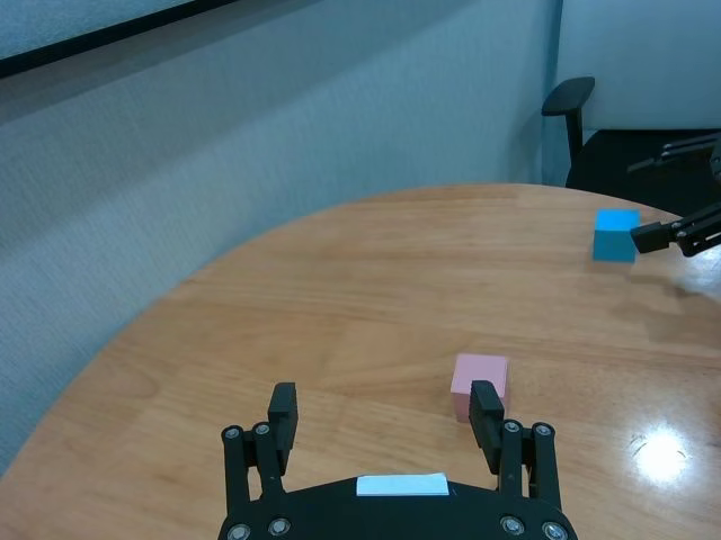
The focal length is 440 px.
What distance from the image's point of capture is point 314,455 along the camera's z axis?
282mm

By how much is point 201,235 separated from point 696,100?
1.21 metres

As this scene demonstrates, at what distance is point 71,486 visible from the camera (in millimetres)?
311

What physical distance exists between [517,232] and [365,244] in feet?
0.49

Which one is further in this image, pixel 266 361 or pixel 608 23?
pixel 608 23

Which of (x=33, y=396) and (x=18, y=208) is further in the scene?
(x=33, y=396)

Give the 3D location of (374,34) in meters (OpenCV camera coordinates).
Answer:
(0.029, -0.360, 0.658)

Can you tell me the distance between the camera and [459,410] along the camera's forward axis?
10.54 inches

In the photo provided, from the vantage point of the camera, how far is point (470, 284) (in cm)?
37.3

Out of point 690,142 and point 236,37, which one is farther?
point 236,37

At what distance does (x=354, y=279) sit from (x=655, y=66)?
3.600 feet

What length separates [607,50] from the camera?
3.571 feet

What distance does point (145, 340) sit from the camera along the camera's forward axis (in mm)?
428

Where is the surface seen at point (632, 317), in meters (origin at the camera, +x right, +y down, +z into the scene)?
(0.191, 0.030, 0.303)

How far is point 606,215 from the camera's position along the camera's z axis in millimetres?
350

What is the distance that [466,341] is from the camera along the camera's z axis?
32.5 cm

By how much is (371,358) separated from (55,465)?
9.88 inches
